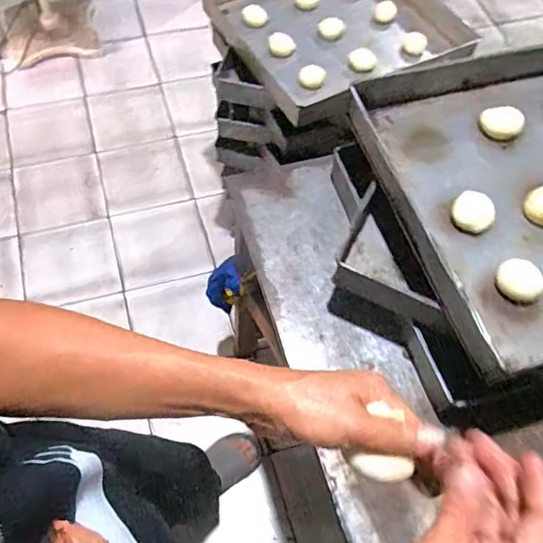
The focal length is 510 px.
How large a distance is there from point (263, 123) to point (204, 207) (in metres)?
0.599

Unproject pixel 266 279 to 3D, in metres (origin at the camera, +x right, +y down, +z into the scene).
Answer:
(-0.009, 0.014, 0.788)

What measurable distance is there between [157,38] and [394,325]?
2015 millimetres

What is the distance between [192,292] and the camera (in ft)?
5.273

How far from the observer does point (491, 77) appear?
0.876 metres

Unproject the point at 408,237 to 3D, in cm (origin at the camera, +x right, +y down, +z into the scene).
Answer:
(19.8, -4.8, 76.1)

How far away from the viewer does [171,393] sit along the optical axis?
36.2 centimetres

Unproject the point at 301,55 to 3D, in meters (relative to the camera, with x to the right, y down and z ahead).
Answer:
(0.063, -0.470, 1.159)

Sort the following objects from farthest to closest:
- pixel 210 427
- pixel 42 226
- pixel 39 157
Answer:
1. pixel 39 157
2. pixel 42 226
3. pixel 210 427

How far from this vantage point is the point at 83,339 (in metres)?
0.362

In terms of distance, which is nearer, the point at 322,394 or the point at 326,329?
the point at 322,394

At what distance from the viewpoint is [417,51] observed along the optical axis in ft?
3.939

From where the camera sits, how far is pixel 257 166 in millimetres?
1285

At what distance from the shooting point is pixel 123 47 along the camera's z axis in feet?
6.815

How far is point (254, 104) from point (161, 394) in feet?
3.206

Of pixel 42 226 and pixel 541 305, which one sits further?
pixel 42 226

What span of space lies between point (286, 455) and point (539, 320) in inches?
32.47

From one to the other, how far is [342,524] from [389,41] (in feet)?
3.364

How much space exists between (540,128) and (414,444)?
673 mm

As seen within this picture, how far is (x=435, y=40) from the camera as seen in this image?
47.87 inches

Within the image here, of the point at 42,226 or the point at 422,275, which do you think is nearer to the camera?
the point at 422,275

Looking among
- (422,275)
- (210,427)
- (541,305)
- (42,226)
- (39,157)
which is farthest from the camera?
(39,157)

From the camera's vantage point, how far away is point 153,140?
6.212 ft
